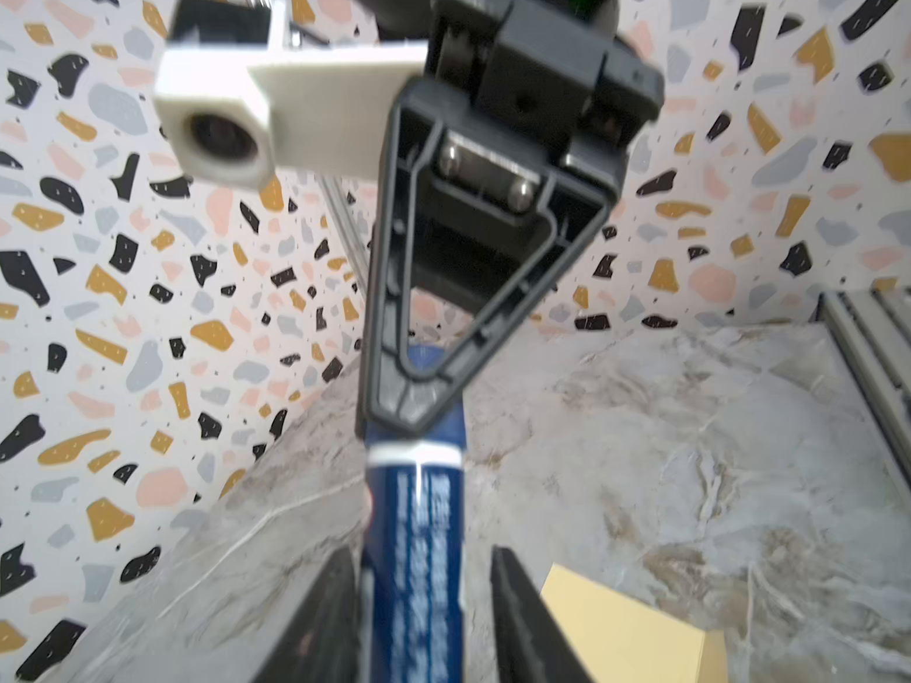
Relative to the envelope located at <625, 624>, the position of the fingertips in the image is higher.
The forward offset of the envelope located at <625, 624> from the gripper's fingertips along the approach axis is 11.1 cm.
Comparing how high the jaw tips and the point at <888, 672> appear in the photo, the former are higher.
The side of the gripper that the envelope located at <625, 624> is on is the right.
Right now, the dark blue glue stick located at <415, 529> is 1.6 cm from the gripper tips.
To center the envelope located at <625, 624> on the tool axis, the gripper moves 14.9 cm right and 20.9 cm down.
